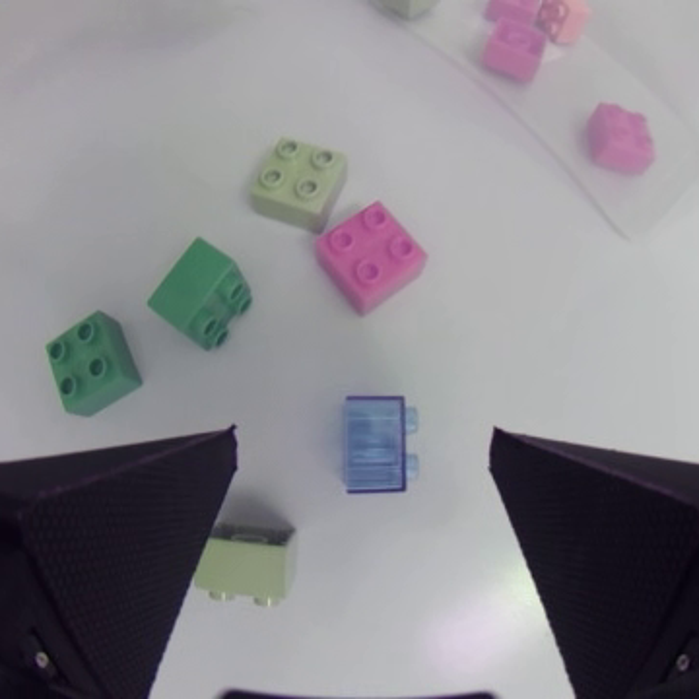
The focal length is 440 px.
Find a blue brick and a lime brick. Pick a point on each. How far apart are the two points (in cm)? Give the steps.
Blue brick: at (377, 445), depth ≈ 13.9 cm
Lime brick: at (245, 565), depth ≈ 12.3 cm
Offset in the image plane ≈ 5.7 cm
Depth offset = 13.9 - 12.3 = 1.6 cm
Total distance = √(offset in the image plane² + depth offset²) = √(5.7² + 1.6²) = 5.9 cm
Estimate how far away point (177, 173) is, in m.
0.194
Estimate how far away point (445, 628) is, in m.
0.148
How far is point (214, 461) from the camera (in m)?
0.096
